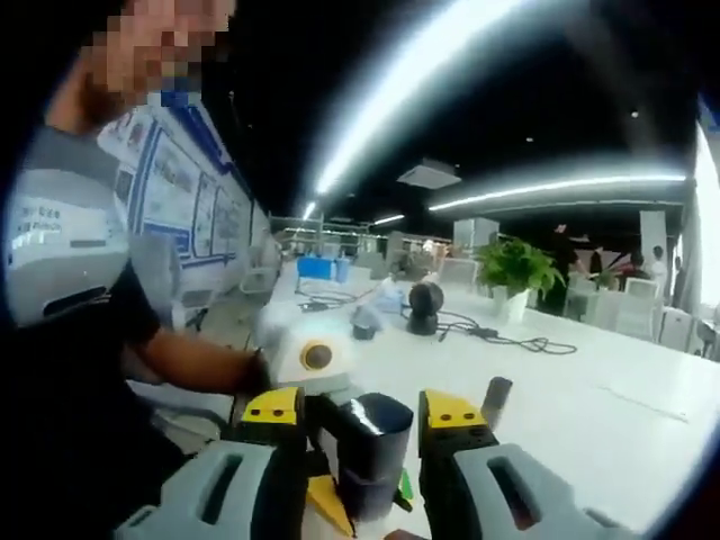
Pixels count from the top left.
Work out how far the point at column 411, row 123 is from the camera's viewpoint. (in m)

2.495 m

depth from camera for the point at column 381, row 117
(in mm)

2423 mm

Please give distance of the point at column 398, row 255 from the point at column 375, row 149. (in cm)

276.6 cm

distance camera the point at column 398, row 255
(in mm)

5539 mm

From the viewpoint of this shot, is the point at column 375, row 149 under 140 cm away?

no

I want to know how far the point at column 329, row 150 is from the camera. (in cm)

332.8 cm

